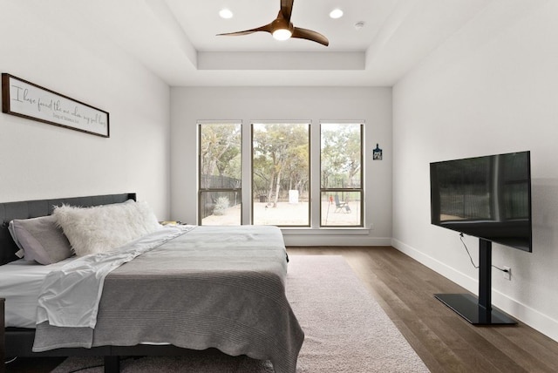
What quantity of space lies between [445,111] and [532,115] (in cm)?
126

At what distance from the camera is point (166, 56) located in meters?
4.06

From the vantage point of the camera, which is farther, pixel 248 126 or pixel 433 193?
pixel 248 126

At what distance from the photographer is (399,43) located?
3.73m

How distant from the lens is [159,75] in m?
4.82

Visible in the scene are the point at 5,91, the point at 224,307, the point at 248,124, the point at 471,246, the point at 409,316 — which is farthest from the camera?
the point at 248,124

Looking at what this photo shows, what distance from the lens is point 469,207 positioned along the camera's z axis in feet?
9.16

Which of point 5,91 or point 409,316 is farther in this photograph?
point 409,316

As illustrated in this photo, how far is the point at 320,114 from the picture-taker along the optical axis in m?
5.40

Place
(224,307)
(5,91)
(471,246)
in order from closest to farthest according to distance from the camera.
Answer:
(224,307) → (5,91) → (471,246)

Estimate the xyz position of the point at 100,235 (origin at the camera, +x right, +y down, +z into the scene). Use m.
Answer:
(-1.45, 0.40, 2.47)

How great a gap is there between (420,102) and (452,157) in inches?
44.5

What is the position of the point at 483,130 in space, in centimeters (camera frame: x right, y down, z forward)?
(207, -57, 307)

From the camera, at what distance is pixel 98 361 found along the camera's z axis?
6.64 ft

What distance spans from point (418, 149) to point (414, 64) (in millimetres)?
1235

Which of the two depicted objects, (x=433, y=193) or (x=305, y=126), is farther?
(x=305, y=126)

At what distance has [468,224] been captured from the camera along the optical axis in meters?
2.80

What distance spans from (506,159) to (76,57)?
393 cm

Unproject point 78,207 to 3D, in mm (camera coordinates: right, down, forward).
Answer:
(-1774, 189, 2691)

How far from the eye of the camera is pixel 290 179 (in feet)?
18.3

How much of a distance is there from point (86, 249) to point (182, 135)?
3372 millimetres

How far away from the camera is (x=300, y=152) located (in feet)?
18.1

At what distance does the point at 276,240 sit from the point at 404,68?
3.39 m
